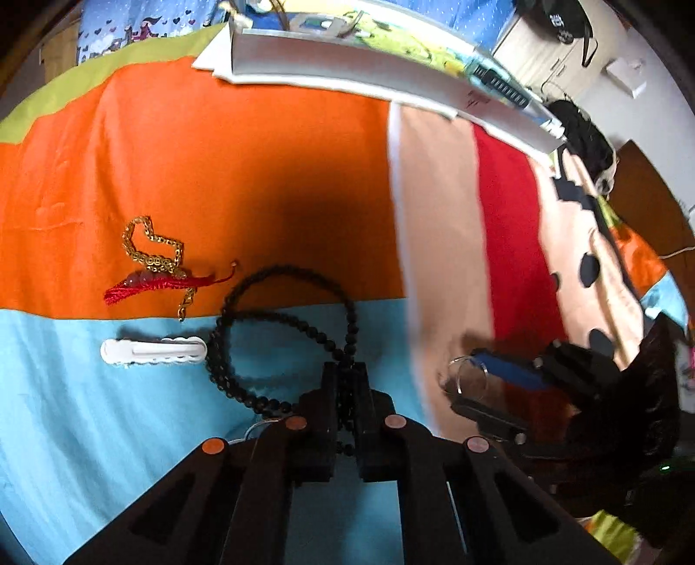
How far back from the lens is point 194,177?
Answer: Depth: 0.120 meters.
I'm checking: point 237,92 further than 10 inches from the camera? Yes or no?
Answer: no
